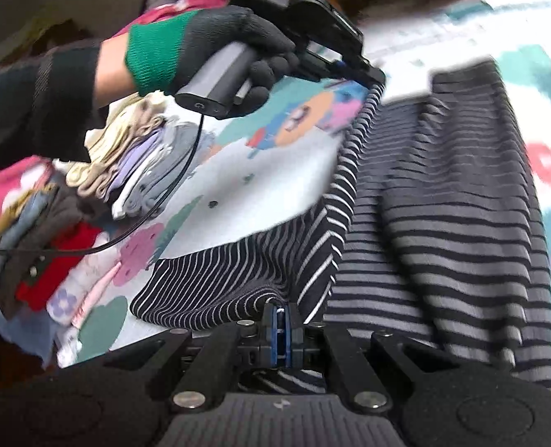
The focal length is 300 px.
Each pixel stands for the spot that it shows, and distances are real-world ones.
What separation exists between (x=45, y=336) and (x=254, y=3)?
0.75 meters

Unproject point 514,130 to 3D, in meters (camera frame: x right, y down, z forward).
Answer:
(0.187, -0.077, 0.181)

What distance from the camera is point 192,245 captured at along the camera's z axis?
41.0cm

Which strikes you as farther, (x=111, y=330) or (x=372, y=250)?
(x=111, y=330)

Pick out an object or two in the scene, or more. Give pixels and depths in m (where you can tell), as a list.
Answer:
- cable (150,213)
- colourful play mat (268,190): 0.387 m

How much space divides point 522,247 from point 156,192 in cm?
61.1

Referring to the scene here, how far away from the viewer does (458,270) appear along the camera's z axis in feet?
0.49

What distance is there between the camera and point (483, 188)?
17.1 cm

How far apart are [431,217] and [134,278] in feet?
1.46

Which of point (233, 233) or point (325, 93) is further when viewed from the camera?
point (325, 93)

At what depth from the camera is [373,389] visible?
59 mm

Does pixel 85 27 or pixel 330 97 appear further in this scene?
pixel 85 27

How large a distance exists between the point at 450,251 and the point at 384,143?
16.2 cm

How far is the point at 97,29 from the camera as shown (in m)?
2.28

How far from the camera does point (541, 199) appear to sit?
156 mm

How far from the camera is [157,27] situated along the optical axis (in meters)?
0.20

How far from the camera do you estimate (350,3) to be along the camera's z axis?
40.72 inches

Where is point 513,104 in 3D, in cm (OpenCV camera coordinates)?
(24.3, -12.7, 22.8)
